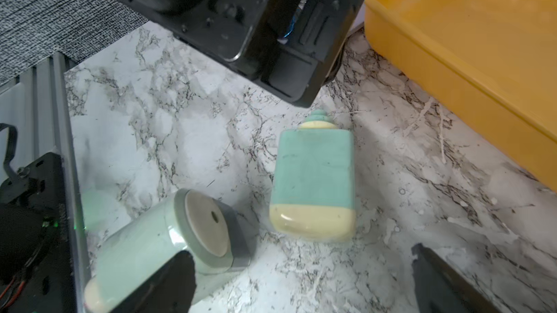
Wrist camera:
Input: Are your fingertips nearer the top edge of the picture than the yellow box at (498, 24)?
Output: No.
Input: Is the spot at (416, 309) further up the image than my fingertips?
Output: No.
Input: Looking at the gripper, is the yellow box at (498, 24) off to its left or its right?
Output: Right.
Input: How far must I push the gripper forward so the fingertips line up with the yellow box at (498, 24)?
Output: 23.4 cm.
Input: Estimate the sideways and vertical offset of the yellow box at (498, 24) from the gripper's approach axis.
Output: Right 22.8 cm, up 7.5 cm.
